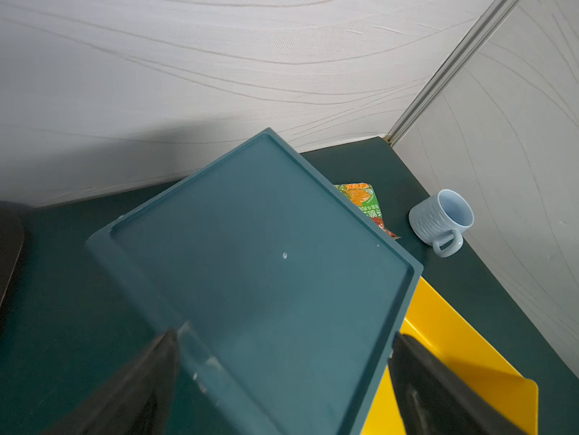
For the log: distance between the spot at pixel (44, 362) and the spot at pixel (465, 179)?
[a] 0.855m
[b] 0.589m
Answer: [a]
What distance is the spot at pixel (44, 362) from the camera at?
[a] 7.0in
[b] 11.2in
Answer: [b]
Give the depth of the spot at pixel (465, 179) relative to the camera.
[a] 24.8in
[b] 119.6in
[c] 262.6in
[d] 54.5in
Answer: [a]
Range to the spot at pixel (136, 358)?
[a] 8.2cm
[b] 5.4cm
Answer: [a]
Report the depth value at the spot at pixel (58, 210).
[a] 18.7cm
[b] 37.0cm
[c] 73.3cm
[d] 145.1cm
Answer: [b]
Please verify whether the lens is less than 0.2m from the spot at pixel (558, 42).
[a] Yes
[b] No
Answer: [b]
